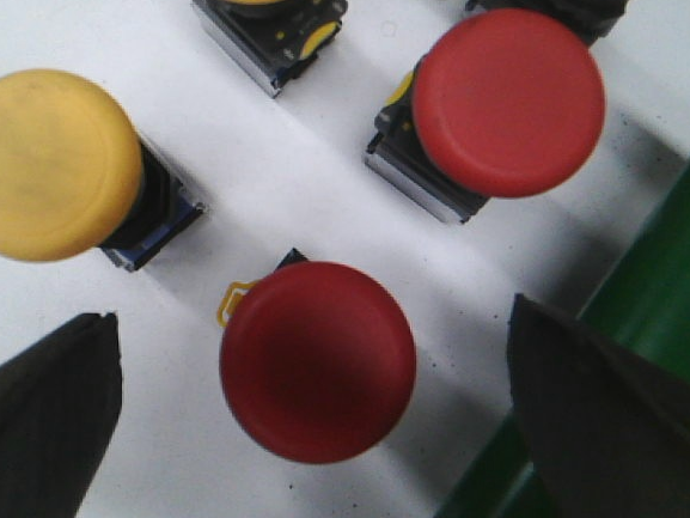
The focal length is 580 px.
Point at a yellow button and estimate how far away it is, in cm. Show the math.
Position in the image: (43, 165)
Opposite edges: (42, 69), (42, 260)
Size in pixels = 260 − 69 = 191 px
True size ≈ 3.7 cm
Distance = focal length × true size / size in pixels = 580 × 3.7 / 191 = 11.2 cm
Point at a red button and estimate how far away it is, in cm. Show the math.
Position in the image: (319, 363)
Opposite edges: (248, 293), (387, 432)
Size in pixels = √((387 − 248)² + (432 − 293)²) = 197 px
True size ≈ 3.8 cm
Distance = focal length × true size / size in pixels = 580 × 3.8 / 197 = 11.2 cm
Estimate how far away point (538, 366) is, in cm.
9.9
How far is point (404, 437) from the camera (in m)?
0.18
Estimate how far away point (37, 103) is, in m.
0.12
